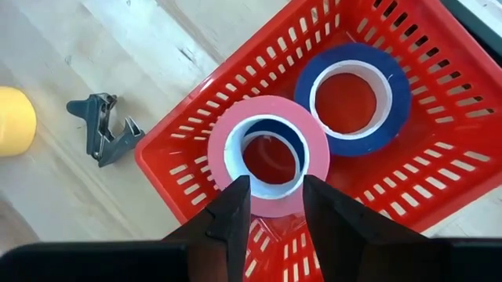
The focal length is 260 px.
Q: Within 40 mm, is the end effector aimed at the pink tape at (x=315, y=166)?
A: Yes
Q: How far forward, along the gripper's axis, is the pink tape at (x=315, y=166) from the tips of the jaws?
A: Approximately 6 mm
